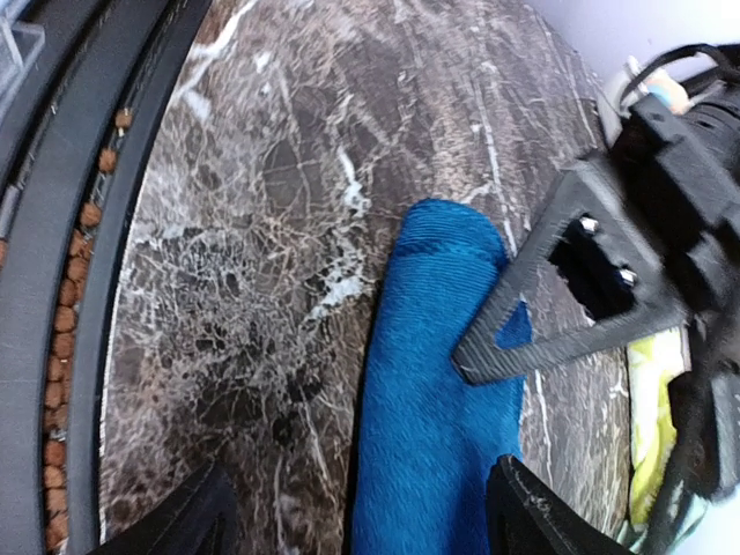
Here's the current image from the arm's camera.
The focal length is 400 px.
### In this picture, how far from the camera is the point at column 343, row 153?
It's 17.0 centimeters away.

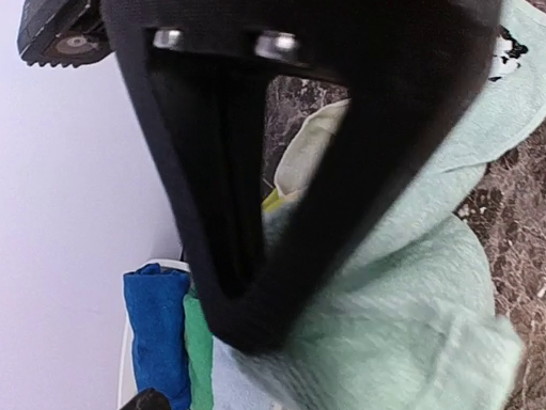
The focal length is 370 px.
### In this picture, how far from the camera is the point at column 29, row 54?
It's 9.9 centimeters away.

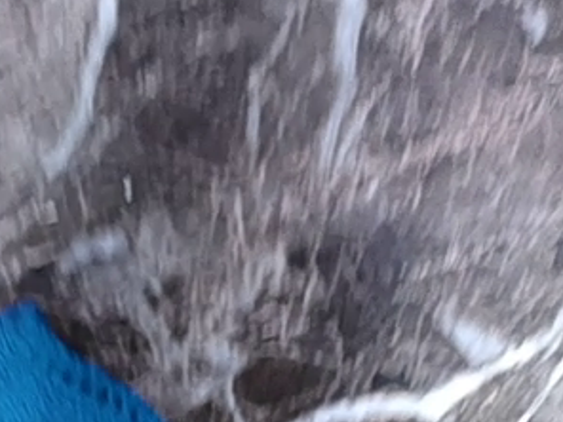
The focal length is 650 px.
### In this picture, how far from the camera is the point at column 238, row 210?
It's 13.2 centimeters away.

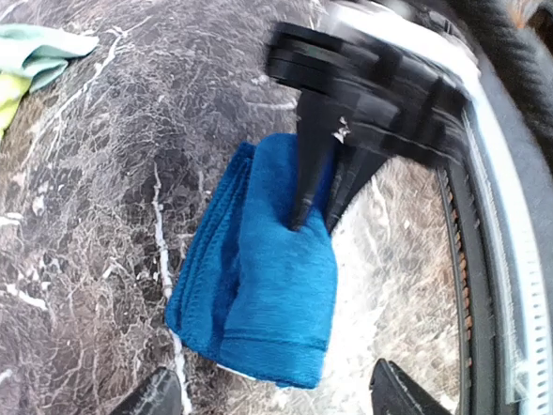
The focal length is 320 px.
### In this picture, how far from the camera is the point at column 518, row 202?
It's 28.0 centimeters away.

